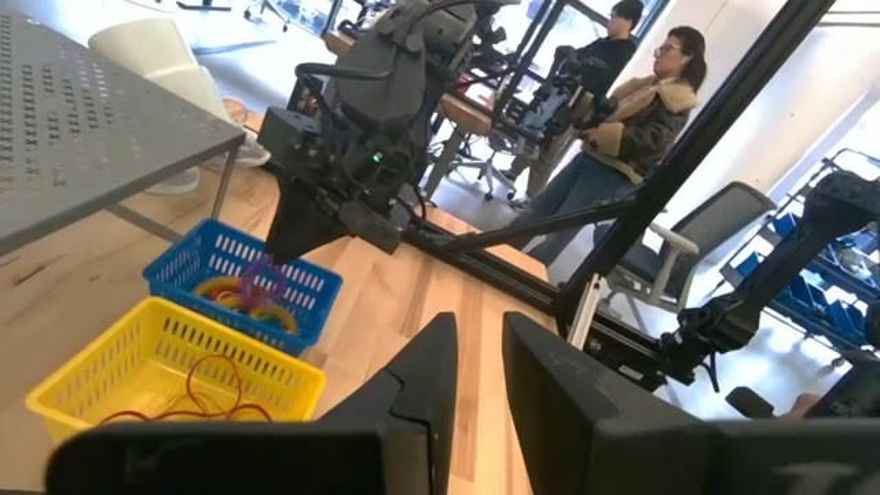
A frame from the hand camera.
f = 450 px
Query: Which side of the image centre has room free of the blue basket seen at (217, 252), left or right?
Result: Right
Query: If the yellow basket seen at (127, 373) were shoved to the left across the picture, would it head toward the edge or the middle?
Result: The edge
Query: Would nudging the camera rightward bring the blue basket seen at (217, 252) closer to the middle of the view?
Result: No
